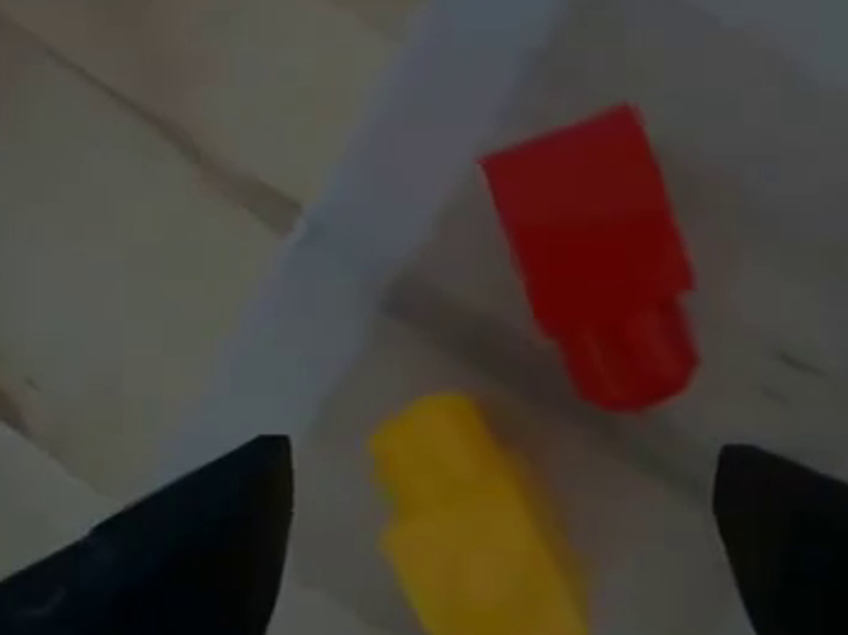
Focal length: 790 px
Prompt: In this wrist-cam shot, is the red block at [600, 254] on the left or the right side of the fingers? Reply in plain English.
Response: To grasp the red block at [600, 254], the jaws have to slide right.

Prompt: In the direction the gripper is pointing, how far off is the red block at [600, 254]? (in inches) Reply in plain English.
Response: The approach depth from the fingertips to the red block at [600, 254] is about 2.1 in.

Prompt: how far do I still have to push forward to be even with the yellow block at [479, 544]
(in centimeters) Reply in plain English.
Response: Along where the gripper points, the separation between its tips and the yellow block at [479, 544] is 4.1 cm.

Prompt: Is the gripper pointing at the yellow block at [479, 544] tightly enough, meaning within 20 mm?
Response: no

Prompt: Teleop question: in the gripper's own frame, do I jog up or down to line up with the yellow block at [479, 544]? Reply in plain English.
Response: In the gripper's frame, the vertical direction toward the yellow block at [479, 544] is down.

